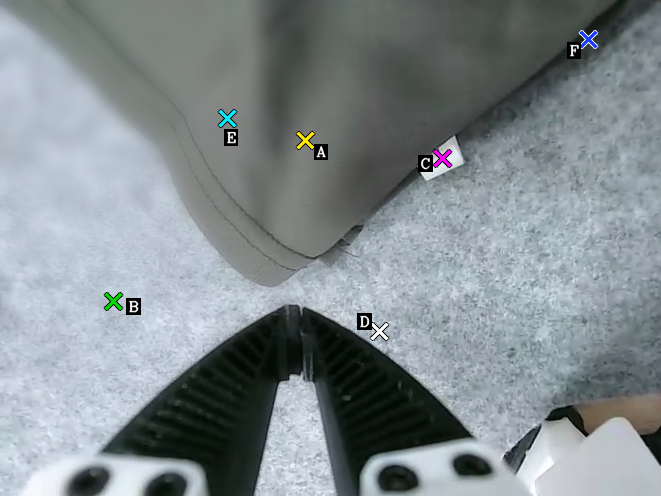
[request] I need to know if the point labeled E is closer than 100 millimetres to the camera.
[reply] no
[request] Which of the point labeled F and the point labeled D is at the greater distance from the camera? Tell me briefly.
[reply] Probably the point labeled D.
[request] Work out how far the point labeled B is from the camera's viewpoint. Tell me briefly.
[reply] Depth: 204 millimetres.
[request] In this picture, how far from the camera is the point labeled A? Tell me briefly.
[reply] 161 millimetres or so.
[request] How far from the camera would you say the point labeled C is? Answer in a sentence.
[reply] That's 157 millimetres.
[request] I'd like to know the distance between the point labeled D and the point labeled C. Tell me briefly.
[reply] Best guess: 73 millimetres.
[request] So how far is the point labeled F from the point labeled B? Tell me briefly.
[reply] About 202 millimetres.
